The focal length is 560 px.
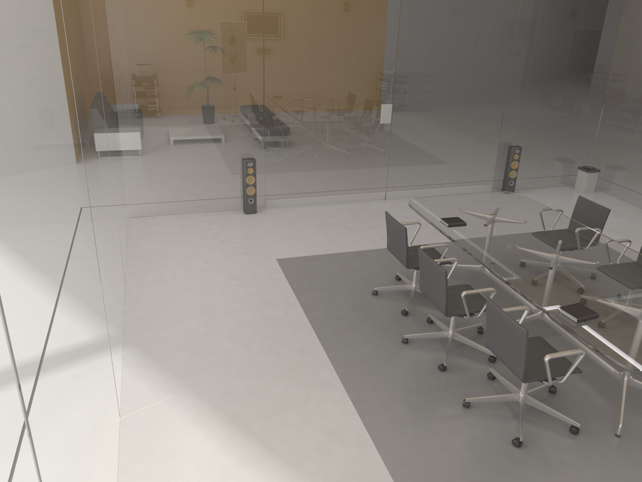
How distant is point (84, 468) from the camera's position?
210 cm

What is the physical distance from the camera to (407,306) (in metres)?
4.89

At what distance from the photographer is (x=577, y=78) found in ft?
26.2

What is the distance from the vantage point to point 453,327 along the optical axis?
441 centimetres

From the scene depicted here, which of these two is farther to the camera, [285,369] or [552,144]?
[552,144]

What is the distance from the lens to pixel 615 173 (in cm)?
820

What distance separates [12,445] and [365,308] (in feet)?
13.0

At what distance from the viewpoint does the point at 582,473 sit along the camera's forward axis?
3291mm

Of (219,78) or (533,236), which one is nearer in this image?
(533,236)

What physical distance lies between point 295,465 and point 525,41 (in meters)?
6.52

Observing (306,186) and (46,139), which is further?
(306,186)

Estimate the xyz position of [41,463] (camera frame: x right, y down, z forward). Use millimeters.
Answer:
(-724, 575, 1438)

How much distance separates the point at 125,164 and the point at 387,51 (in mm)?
3522

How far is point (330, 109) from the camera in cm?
707

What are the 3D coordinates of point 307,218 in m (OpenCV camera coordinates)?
(-0.17, -0.28, 7.04)

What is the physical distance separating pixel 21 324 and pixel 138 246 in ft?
16.0

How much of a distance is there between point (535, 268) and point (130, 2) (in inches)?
194

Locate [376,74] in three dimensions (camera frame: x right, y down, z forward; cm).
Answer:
(71, -212, 707)

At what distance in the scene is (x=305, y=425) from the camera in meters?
3.60

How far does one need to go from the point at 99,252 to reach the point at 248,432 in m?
1.44

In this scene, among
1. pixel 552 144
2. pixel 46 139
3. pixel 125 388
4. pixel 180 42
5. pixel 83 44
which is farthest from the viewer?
pixel 552 144

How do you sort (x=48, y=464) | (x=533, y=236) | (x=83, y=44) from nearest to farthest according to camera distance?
(x=48, y=464)
(x=83, y=44)
(x=533, y=236)

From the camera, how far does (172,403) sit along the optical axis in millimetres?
3754
